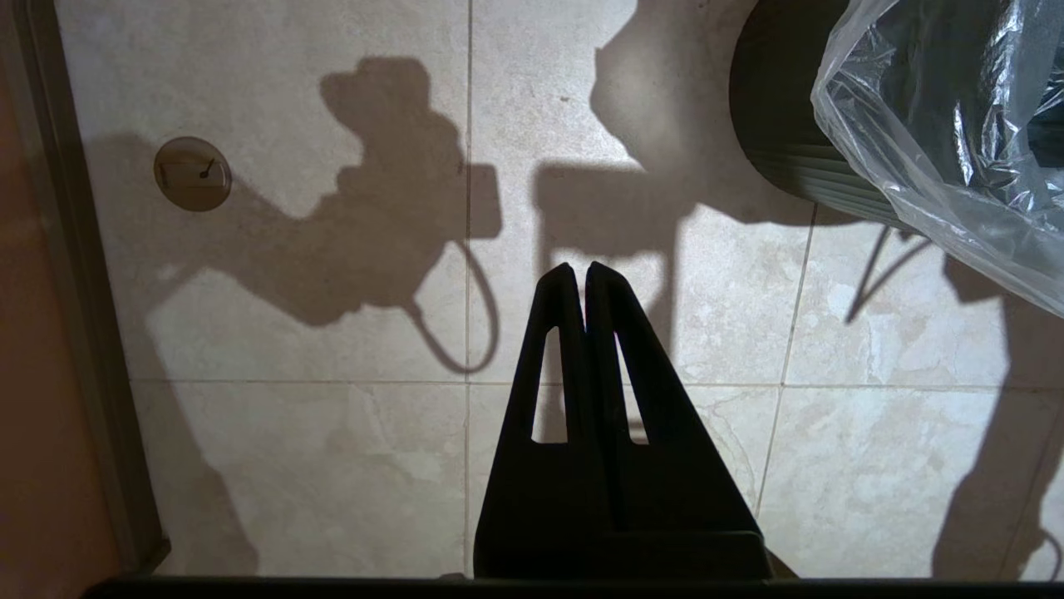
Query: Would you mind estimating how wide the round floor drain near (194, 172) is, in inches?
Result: ~2.3 inches.
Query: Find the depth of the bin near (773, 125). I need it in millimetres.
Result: ~375 millimetres.
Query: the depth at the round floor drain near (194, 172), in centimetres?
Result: ~43.4 centimetres.
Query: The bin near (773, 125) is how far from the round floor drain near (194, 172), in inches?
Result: ~17.6 inches.
